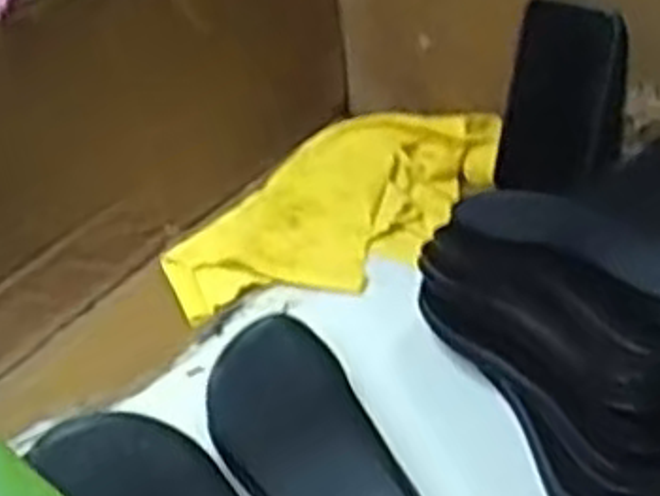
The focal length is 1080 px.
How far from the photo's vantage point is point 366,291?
0.847 metres

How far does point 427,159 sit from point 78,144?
302mm

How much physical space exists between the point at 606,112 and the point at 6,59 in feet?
1.534

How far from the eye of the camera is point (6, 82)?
771 millimetres

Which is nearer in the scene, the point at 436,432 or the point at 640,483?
the point at 640,483

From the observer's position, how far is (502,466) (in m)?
0.694

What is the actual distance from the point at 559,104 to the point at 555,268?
293mm

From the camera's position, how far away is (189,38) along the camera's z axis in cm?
89.9

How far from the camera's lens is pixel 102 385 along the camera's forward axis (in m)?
0.788

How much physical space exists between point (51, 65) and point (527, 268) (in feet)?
1.255

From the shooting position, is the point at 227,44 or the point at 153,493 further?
the point at 227,44

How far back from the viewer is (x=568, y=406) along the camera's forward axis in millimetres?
638

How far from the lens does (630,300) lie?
0.594 meters

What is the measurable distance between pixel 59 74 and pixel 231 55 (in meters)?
0.191

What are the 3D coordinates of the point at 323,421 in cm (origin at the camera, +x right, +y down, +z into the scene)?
(-0.4, 10.7, 67.6)

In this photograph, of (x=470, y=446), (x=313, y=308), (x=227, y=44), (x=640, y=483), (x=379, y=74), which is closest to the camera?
(x=640, y=483)

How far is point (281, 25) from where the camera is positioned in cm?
99.3

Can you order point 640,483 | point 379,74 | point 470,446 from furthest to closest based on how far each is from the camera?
point 379,74, point 470,446, point 640,483

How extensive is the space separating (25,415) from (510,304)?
1.156ft

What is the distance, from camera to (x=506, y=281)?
0.681 meters

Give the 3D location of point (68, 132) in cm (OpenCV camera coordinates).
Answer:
(-19.9, -8.8, 82.6)

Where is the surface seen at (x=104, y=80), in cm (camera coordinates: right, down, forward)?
(-17.6, -13.1, 84.4)
